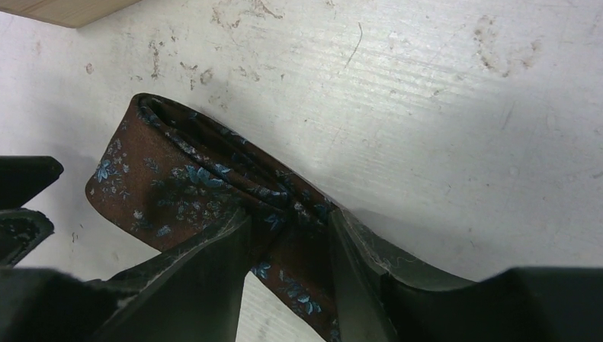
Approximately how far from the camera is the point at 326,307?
16.2 centimetres

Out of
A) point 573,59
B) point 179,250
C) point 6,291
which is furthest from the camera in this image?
point 573,59

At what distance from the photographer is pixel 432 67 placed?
13.7cm

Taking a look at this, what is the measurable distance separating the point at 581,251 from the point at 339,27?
0.433 feet

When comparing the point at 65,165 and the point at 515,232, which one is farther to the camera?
the point at 65,165

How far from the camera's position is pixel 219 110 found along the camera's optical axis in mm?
182

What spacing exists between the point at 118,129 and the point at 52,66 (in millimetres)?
126

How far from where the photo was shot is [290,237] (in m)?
0.165

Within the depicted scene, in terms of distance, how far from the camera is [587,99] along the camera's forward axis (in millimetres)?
118

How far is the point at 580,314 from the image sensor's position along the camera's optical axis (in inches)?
1.22

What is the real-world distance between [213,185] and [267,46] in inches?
2.92

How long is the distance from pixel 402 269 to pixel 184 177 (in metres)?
0.111

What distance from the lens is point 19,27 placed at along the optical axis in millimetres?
245

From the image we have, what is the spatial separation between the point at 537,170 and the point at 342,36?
3.80 inches

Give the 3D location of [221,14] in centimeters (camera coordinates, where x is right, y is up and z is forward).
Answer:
(-4.2, 8.2, 17.3)

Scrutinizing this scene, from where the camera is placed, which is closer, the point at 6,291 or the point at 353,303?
the point at 6,291

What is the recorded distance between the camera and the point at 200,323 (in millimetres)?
75

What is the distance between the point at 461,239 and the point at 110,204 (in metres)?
0.167

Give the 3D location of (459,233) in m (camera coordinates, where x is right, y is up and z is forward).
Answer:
(0.067, -0.026, 0.141)

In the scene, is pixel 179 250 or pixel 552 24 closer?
pixel 179 250

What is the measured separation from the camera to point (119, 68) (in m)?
0.209

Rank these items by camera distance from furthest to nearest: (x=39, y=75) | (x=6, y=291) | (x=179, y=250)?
(x=39, y=75) > (x=179, y=250) > (x=6, y=291)

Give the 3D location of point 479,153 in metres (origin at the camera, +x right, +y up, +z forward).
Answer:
(0.072, 0.007, 0.134)
